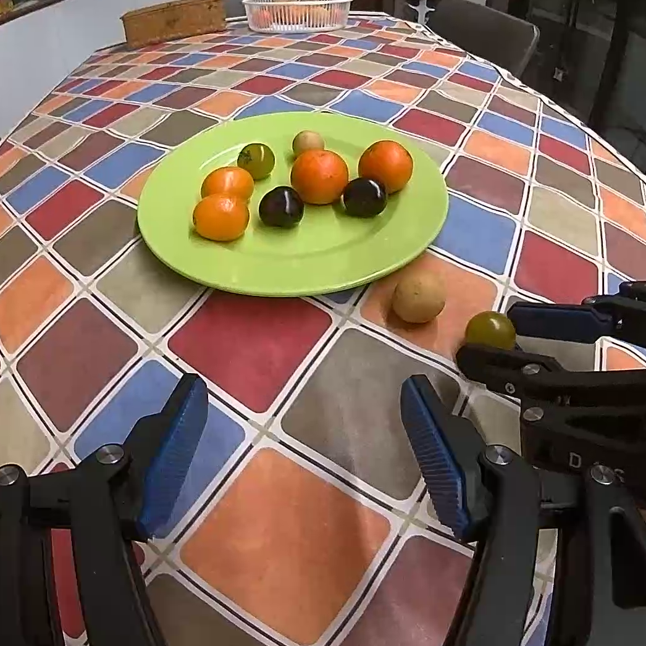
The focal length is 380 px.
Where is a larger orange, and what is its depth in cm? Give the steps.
Pixel: (320, 175)
Endpoints: (290, 177), (348, 177)
Size in the image = 348 − 290 = 58 px
Actual size ≈ 3.9 cm
Distance = focal length × actual size / size in the image = 380 × 3.9 / 58 = 25.6 cm
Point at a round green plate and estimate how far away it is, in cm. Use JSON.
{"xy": [330, 252], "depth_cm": 22.2}
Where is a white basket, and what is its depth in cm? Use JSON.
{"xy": [282, 10], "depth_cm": 66.0}
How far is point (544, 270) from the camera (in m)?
0.223
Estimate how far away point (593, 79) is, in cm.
102.7
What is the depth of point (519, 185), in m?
0.290
